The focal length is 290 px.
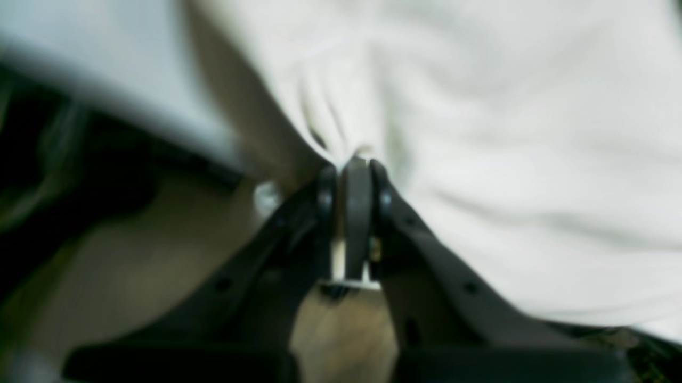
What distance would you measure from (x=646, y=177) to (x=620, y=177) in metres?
0.01

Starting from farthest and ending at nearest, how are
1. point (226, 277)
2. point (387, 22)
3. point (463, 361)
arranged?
1. point (387, 22)
2. point (226, 277)
3. point (463, 361)

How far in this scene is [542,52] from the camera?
0.12 meters

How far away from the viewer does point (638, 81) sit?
0.12m

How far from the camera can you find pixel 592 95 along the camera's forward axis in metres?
0.12

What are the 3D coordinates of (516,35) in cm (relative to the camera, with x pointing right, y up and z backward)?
(6.7, 6.3, -11.3)

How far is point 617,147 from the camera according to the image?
0.436 feet

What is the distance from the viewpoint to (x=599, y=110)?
12.6 cm

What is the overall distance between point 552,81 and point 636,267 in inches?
4.46

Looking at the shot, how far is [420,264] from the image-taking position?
0.240 feet

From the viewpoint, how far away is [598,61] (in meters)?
0.12

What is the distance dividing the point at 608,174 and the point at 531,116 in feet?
0.18

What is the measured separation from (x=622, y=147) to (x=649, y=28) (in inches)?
1.94

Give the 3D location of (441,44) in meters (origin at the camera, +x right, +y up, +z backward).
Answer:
(0.037, 0.058, -0.111)

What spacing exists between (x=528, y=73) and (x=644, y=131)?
2.52 inches

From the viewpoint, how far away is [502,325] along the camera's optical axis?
5.4 cm

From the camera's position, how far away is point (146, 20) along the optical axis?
99 millimetres

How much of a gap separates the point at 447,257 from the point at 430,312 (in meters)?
0.01

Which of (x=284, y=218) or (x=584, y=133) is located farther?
(x=584, y=133)

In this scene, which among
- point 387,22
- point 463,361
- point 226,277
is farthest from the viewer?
point 387,22

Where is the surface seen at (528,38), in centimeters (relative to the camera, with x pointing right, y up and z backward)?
(7.2, 6.2, -11.4)

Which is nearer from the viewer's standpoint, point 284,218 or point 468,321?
point 468,321
